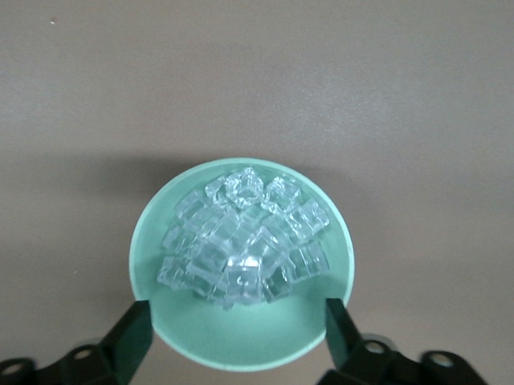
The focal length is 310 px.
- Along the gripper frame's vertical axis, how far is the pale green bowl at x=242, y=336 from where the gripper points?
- down by 1.6 inches
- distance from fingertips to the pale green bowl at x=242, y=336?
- 2.3 inches
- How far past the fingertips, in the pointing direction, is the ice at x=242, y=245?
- 1.9 inches
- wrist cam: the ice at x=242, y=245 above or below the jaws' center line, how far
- up by 0.8 inches
